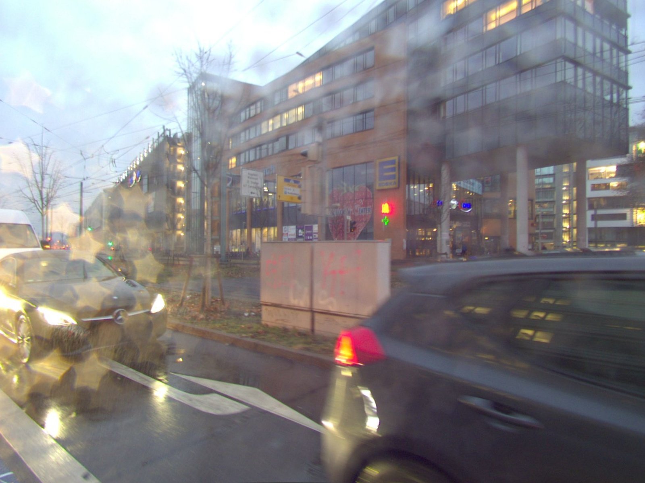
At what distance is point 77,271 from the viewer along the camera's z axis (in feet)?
22.1

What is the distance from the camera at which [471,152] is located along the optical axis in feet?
122

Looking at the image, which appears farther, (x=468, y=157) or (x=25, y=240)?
(x=468, y=157)

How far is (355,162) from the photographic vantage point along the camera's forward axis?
43.1m

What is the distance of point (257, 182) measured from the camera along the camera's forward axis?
3094cm

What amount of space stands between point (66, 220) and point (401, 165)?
46979 mm

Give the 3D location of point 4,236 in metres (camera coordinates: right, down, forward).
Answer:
(-8.46, -0.14, 10.07)

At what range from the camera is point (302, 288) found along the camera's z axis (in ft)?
21.0

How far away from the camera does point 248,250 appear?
176ft

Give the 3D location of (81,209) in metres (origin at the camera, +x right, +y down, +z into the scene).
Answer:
(-31.21, -4.09, 49.75)

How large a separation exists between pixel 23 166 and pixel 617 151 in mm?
43028

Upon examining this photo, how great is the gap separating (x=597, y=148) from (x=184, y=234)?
63.4m

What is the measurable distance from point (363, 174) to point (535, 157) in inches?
623

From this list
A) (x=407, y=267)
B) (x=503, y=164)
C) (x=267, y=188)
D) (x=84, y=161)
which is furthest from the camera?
(x=503, y=164)

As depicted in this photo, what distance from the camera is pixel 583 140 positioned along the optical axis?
3275 cm

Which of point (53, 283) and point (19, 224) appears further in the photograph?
point (19, 224)

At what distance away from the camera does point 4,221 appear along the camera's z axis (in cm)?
1020

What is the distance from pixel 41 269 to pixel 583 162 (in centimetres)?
4424

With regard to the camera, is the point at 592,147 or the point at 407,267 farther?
the point at 592,147

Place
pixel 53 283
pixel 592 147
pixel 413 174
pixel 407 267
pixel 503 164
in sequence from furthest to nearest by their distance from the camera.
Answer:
pixel 413 174 > pixel 503 164 > pixel 592 147 > pixel 53 283 > pixel 407 267

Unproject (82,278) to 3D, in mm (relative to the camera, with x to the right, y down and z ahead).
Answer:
(-4166, 625, 6665)

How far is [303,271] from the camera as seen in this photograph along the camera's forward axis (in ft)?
21.1

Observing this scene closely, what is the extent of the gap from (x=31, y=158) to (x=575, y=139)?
3595 cm
